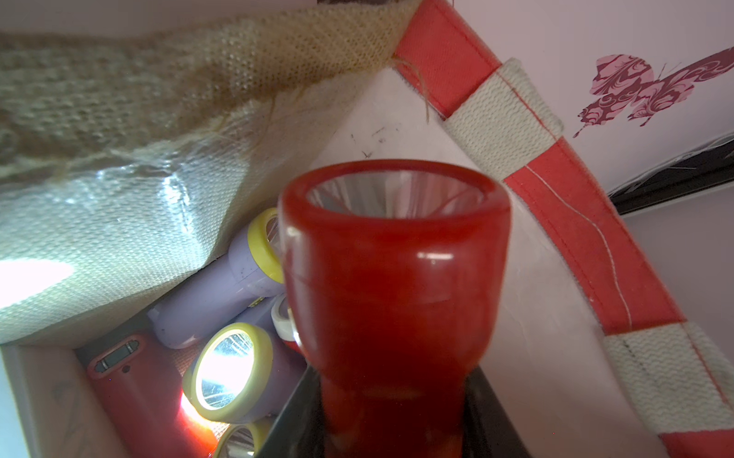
Question: How far is point <239, 406> from me, looking through this camera, in m? Number only.
Answer: 0.173

Question: Distance from point <239, 406> to point <733, 399>, in m? Number only.
Answer: 0.217

Question: ok so point <733, 399> and point <454, 400>, which one is further away from the camera in this shot
Answer: point <733, 399>

Question: Can you measure point <583, 399> to point <580, 394>, in m? Number only.
Answer: 0.002

